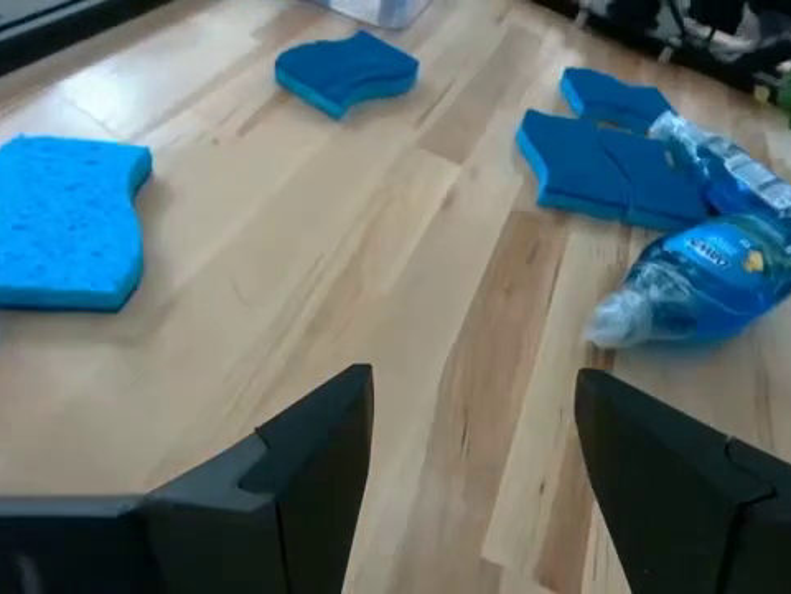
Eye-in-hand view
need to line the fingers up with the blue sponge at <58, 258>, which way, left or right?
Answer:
Hmm, left.
